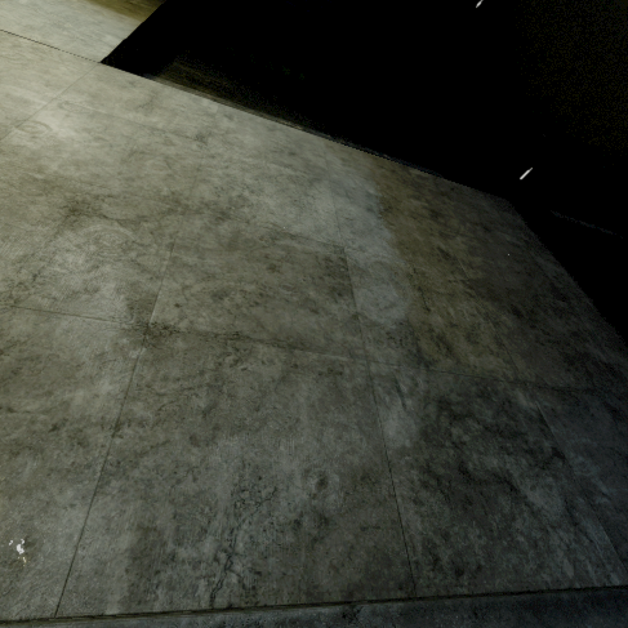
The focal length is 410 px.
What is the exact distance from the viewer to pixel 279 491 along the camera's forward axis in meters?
1.79

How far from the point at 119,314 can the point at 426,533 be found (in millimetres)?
1856

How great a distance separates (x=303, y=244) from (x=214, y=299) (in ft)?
3.38

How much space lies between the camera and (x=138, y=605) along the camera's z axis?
139cm

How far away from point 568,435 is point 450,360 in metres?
0.90

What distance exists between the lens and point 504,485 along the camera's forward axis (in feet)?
7.06

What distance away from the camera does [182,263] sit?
2.68m

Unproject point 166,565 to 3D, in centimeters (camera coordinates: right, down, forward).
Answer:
(-50, 87, 149)

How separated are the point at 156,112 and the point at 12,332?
3.03 m

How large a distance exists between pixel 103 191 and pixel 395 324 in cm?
222

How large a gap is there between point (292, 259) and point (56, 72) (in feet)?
10.2

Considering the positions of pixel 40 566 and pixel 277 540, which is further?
pixel 277 540

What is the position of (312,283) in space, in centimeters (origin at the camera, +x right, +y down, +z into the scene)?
(1, -22, 295)

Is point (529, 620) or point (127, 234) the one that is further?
point (127, 234)

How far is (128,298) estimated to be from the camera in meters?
2.34

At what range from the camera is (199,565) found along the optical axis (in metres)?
1.52

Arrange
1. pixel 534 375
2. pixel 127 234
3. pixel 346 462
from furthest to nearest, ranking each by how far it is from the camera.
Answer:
pixel 534 375 → pixel 127 234 → pixel 346 462

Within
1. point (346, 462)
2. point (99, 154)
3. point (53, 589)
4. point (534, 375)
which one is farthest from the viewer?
point (99, 154)

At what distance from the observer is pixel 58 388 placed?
1.85m

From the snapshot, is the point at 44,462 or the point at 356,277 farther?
the point at 356,277

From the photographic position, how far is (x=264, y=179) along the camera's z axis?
12.8 feet

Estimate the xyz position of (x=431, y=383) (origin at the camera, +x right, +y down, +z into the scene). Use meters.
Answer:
(0.75, 0.44, 2.56)

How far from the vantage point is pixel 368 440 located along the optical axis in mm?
2111
